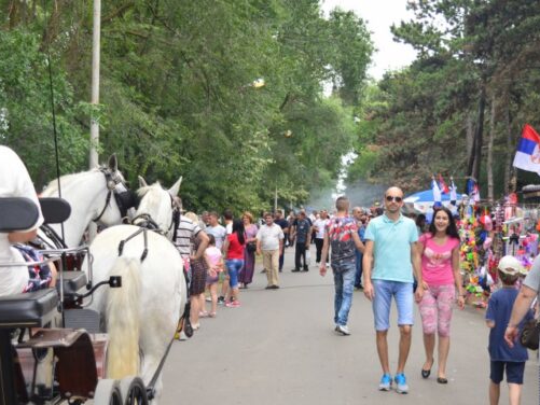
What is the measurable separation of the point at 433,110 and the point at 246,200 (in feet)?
44.7

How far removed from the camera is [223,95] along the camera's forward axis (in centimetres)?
2210

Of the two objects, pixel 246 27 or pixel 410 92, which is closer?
pixel 246 27

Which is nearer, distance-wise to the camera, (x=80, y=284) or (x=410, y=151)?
(x=80, y=284)

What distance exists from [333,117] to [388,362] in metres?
35.8

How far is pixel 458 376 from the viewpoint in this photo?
32.1 ft

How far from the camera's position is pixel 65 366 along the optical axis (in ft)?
14.6

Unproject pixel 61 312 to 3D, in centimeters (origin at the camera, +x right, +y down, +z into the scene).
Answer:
(-112, 60, 457)

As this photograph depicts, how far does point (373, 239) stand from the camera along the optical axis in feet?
30.1

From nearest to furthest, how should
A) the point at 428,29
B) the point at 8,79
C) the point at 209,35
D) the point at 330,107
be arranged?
the point at 8,79 < the point at 209,35 < the point at 428,29 < the point at 330,107

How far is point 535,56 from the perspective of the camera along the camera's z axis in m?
30.7

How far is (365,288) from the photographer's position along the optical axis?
8958 millimetres

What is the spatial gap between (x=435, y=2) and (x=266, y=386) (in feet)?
104

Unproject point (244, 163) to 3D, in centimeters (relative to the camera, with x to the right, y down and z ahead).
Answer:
(-77, -117, 2530)

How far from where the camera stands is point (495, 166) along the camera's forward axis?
48.1m

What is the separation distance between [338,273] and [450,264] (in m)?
4.22

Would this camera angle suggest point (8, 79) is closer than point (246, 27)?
Yes

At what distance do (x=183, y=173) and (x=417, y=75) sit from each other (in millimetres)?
20608

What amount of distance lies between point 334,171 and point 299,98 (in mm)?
7554

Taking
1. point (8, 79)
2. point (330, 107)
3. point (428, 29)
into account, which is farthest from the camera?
point (330, 107)

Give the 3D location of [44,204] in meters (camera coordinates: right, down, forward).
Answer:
(-1.24, 0.01, 4.65)

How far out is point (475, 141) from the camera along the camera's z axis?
3903cm

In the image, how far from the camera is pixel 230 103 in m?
22.4
